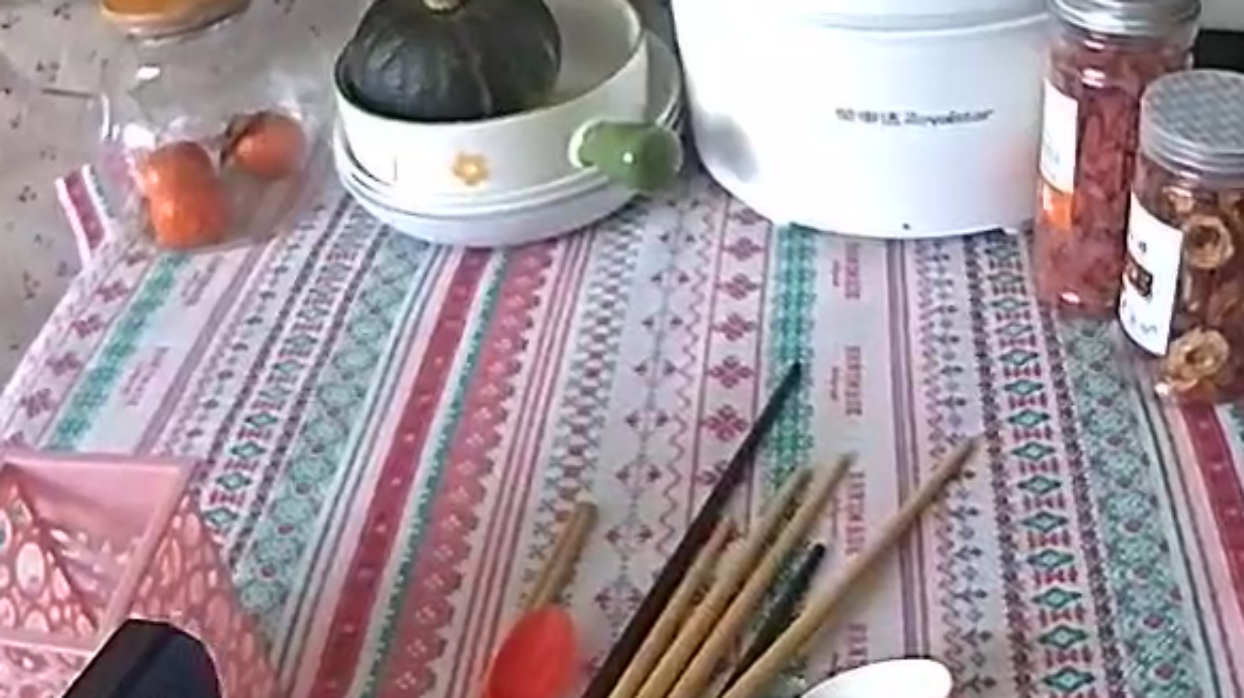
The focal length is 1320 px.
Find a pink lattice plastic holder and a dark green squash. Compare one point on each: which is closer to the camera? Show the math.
Pink lattice plastic holder: at (65, 545), depth ≈ 36.9 cm
Dark green squash: at (455, 45), depth ≈ 56.8 cm
Depths: 36.9 < 56.8
Closer to the camera: pink lattice plastic holder
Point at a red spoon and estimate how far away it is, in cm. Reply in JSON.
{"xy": [538, 652], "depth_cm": 39.7}
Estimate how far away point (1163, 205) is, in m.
0.453
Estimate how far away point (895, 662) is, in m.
0.381
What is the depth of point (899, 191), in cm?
55.7
